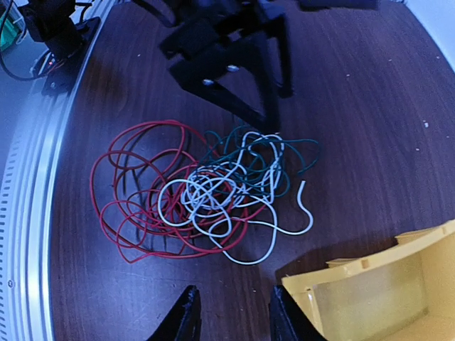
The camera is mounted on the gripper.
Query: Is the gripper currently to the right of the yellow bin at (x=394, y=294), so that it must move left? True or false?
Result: False
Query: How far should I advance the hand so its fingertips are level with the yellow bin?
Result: Approx. 6.4cm
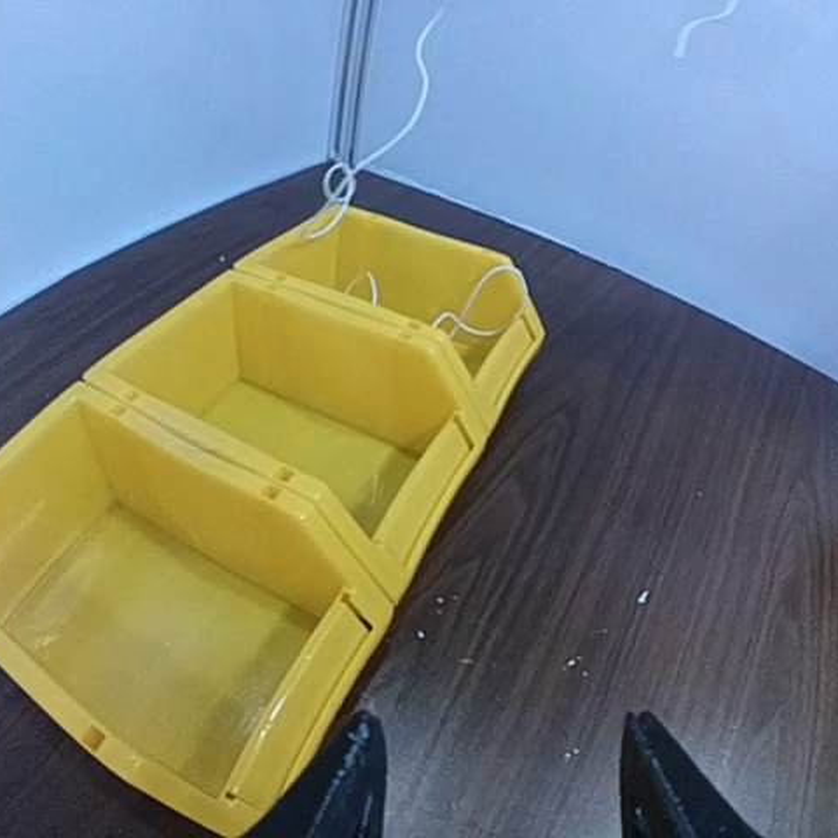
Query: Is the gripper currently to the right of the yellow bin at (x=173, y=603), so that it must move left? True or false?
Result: True
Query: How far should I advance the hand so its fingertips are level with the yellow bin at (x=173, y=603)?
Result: Approx. 12.6cm
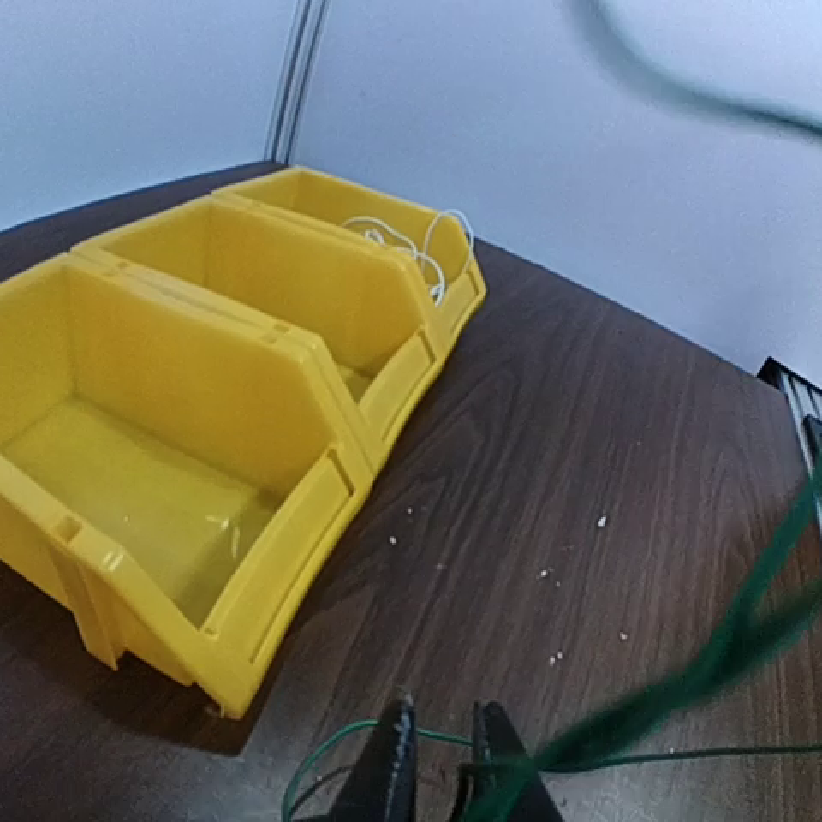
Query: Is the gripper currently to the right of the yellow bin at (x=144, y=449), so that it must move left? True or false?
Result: True
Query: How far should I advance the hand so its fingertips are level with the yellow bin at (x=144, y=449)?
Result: Approx. 16.1cm
